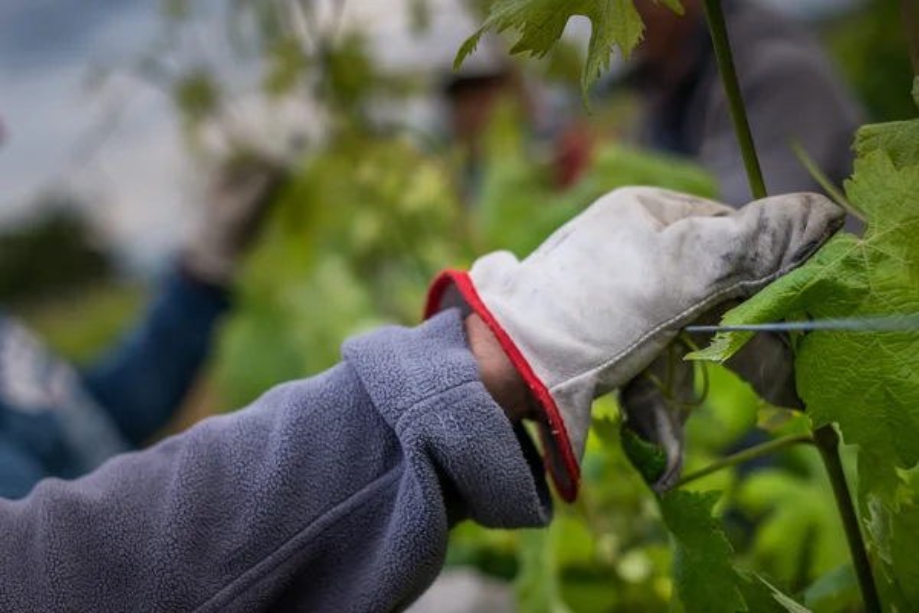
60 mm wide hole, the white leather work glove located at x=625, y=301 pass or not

nope

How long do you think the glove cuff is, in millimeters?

130 mm

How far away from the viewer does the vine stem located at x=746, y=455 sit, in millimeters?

751 mm

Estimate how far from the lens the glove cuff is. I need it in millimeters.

714 mm

